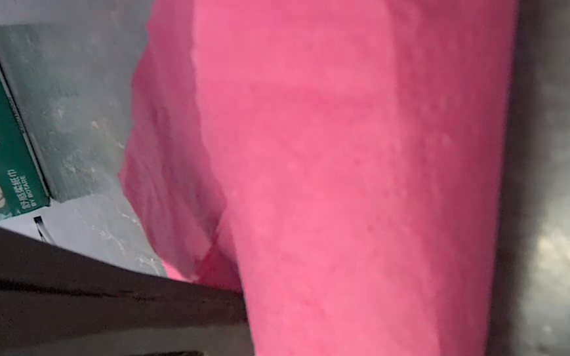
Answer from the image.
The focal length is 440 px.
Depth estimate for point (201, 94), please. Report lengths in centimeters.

8.2 cm

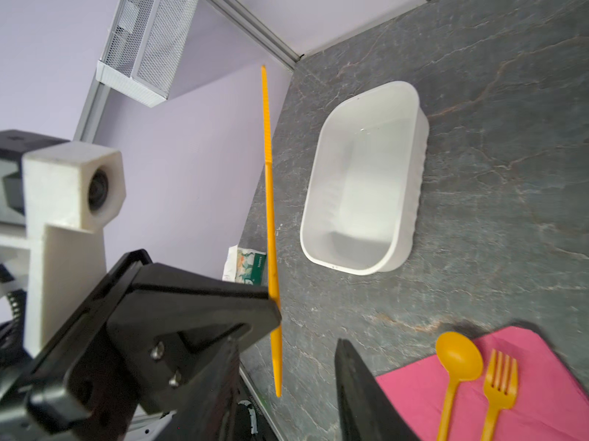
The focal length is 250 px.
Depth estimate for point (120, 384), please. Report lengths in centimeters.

12.2 cm

